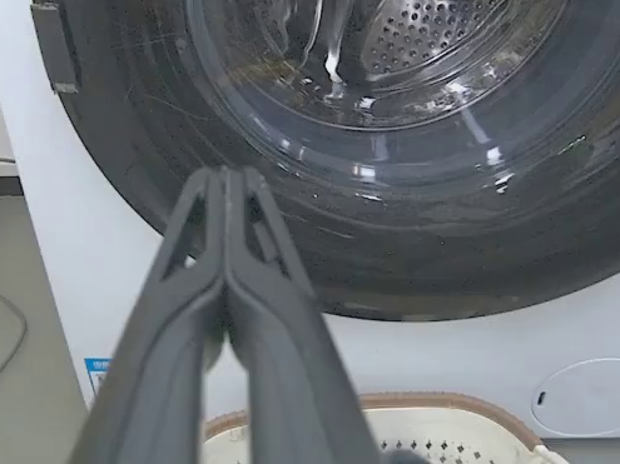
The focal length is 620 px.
The distance from the camera to the spot at column 213, row 9 is 42.2 cm.
Taking depth into account, the spot at column 434, row 337 and the spot at column 552, row 138 are 21.1 cm apart.
Between the spot at column 28, row 174 and the spot at column 434, row 337, the lens is nearest to the spot at column 28, row 174.
In this image, the depth of the spot at column 547, row 43 is roughly 45.6 cm.
In this image, the depth of the spot at column 552, row 138 is roughly 46.5 cm.
In camera coordinates, the spot at column 412, row 224 has a depth of 48.1 cm.
From where the picture was taken, the spot at column 413, row 275 is about 49.4 cm away.
